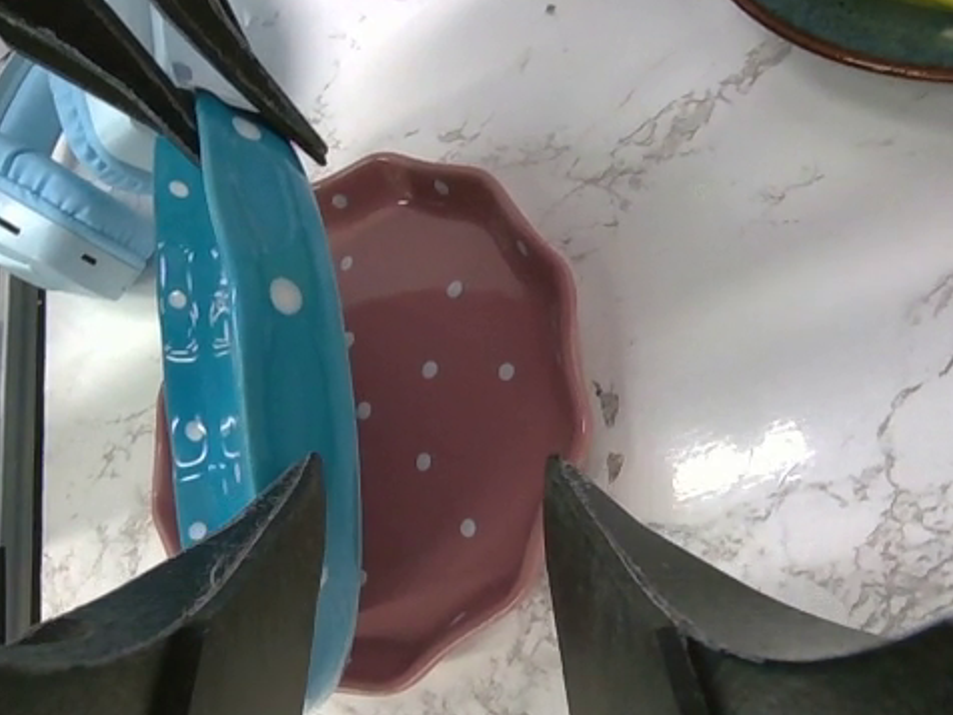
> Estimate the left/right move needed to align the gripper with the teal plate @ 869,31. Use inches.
4.7 in to the right.
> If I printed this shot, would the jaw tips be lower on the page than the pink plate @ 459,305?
Yes.
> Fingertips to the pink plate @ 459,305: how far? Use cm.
Close to 14.0 cm.
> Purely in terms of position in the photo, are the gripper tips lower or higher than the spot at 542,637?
In the photo, the gripper tips appear higher than the spot at 542,637.
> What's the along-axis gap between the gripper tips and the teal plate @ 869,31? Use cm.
Estimated 12.8 cm.
